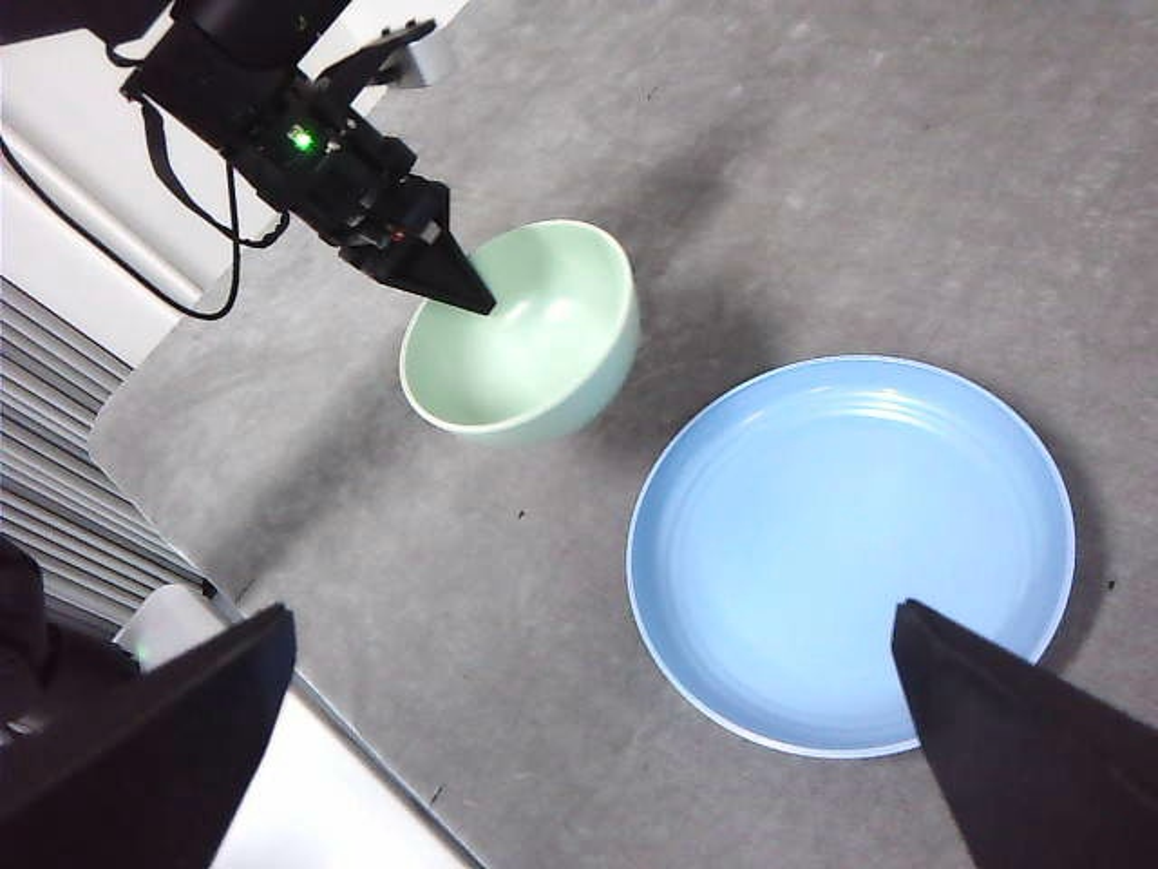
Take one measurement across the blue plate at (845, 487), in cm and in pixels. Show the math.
Actual size ≈ 19.5 cm
Opposite edges: (669, 676), (1025, 425)
Size in the image = √((1025 − 669)² + (676 − 425)²) = 436 px
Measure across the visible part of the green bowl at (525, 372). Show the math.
Actual size ≈ 13.0 cm
Opposite edges: (441, 428), (620, 249)
Size in the image = √((620 − 441)² + (428 − 249)²) = 253 px
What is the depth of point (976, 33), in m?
0.536
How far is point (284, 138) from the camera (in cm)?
37.2
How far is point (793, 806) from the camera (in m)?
0.347
